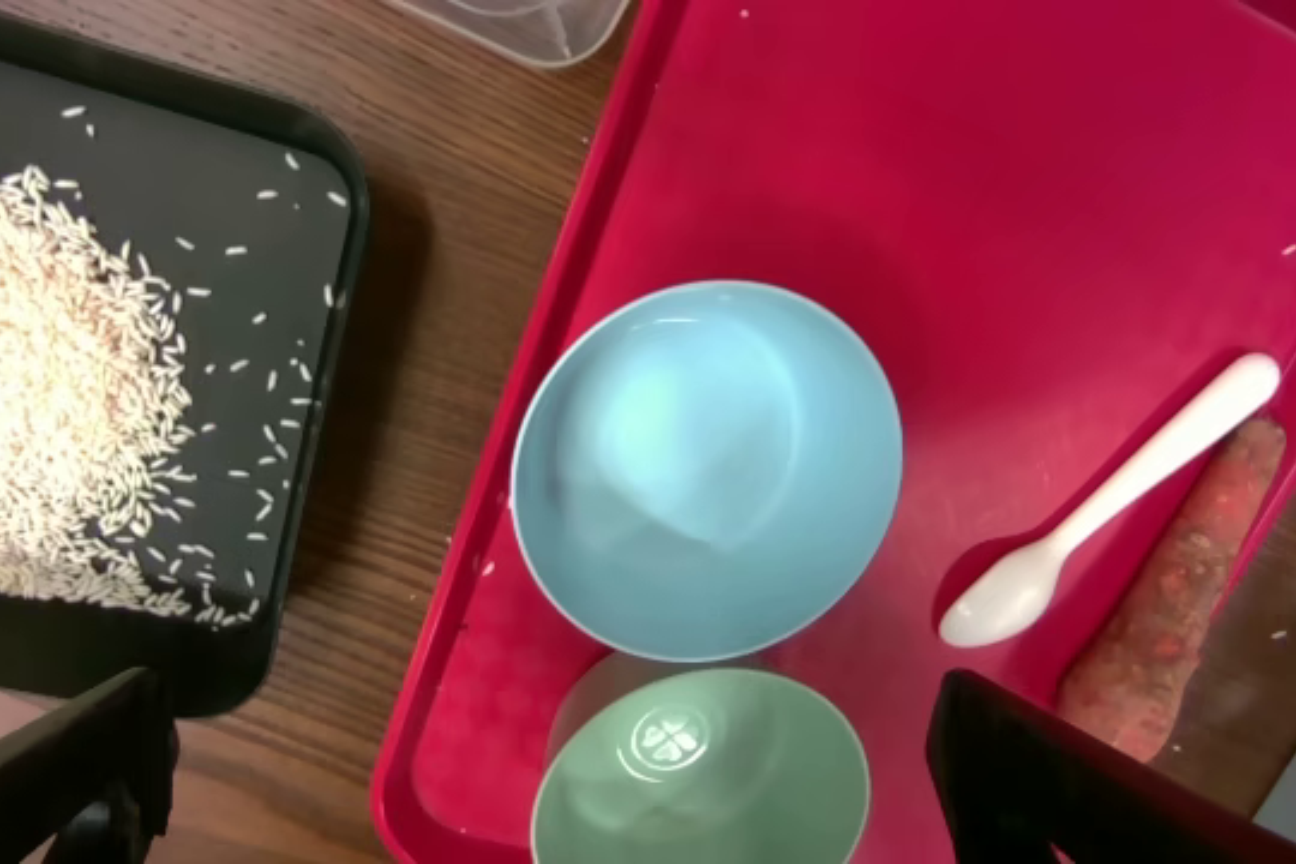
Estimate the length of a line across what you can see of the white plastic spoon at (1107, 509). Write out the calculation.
Physical size ≈ 15.8 cm
Opposite edges: (955, 645), (1273, 363)
Size in pixels = √((1273 − 955)² + (645 − 363)²) = 425 px
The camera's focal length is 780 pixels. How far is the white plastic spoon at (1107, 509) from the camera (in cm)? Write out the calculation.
Depth = focal length × physical size ÷ size in pixels = 780 × 15.8 ÷ 425 = 29.0 cm
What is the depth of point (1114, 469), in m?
0.303
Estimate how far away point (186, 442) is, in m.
0.256
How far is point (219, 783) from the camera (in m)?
0.294
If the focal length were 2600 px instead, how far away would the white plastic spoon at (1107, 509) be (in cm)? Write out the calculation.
Depth = focal length × physical size ÷ size in pixels = 2600 × 15.8 ÷ 425 = 96.7 cm
